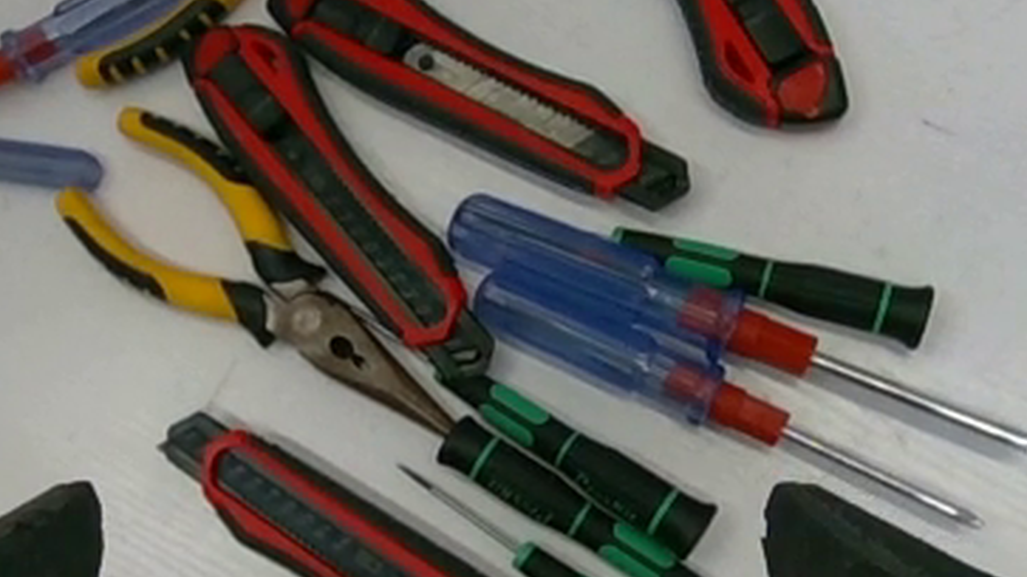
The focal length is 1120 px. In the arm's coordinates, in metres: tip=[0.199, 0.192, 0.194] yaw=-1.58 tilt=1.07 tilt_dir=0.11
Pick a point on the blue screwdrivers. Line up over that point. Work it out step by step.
Blue screwdrivers: pixel (612, 264)
Spot straight below the gripper: (580, 554)
Error right in the image: about 0.015 m
Error up in the image: about 0.087 m
Image right, in the arm's axes = (cos(yaw), sin(yaw)) = (cos(-1.58), sin(-1.58)) = (-0.009, -1.000)
Image up, in the arm's axes = (-sin(yaw), cos(yaw)) = (1.000, -0.009)
Move = error right * image right + error up * image up = 0.015 * (-0.009, -1.000) + 0.087 * (1.000, -0.009) = (0.087, -0.016) m
Goal = tip + move = (0.199, 0.192) + (0.087, -0.016) = (0.286, 0.176) m
Length of the move = sqrt(0.087^2 + (-0.016)^2) = 0.088 m
Lined up before moving (within 0.02 m)? 0.088 >= 0.02, so no
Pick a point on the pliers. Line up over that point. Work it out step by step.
Pliers: pixel (323, 332)
Spot straight below the gripper: (580, 554)
Error right in the image: about -0.079 m
Error up in the image: about 0.072 m
Image right, in the arm's axes = (cos(yaw), sin(yaw)) = (cos(-1.58), sin(-1.58)) = (-0.009, -1.000)
Image up, in the arm's axes = (-sin(yaw), cos(yaw)) = (1.000, -0.009)
Move = error right * image right + error up * image up = -0.079 * (-0.009, -1.000) + 0.072 * (1.000, -0.009) = (0.073, 0.078) m
Goal = tip + move = (0.199, 0.192) + (0.073, 0.078) = (0.272, 0.270) m
Length of the move = sqrt(0.073^2 + 0.078^2) = 0.107 m
Lined up before moving (within 0.02 m)? 0.107 >= 0.02, so no
